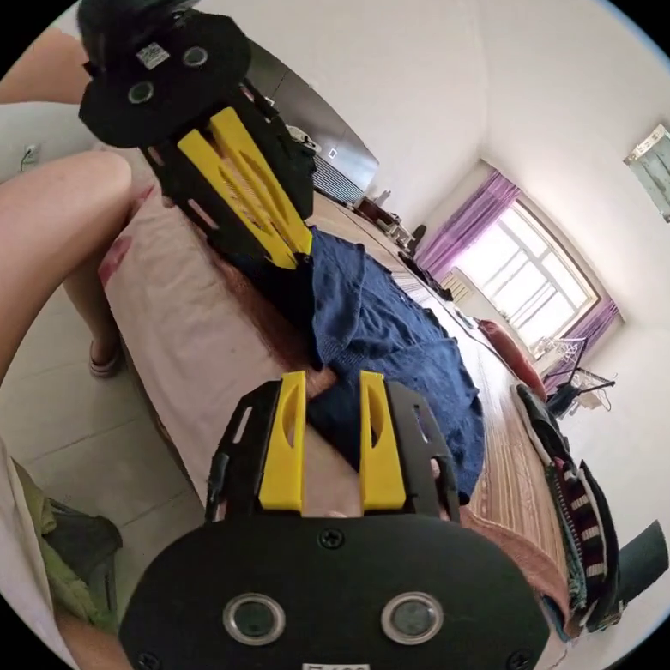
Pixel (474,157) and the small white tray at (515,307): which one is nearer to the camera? no small white tray in this image
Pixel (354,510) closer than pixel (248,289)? yes
